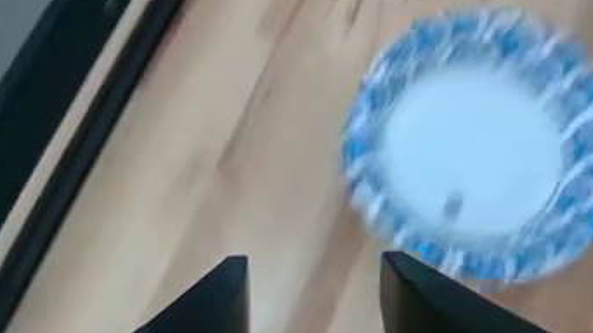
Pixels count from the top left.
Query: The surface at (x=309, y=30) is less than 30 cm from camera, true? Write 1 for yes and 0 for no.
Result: 0
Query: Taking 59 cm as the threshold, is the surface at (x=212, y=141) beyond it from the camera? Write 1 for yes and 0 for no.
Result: 0
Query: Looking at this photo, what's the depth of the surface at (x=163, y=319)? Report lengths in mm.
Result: Approx. 76 mm.
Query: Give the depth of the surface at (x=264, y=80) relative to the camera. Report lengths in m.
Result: Approx. 0.478 m.
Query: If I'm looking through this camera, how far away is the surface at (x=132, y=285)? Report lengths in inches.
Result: Approx. 16.6 in.
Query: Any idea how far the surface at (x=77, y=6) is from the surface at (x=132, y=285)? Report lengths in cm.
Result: Approx. 55.9 cm.
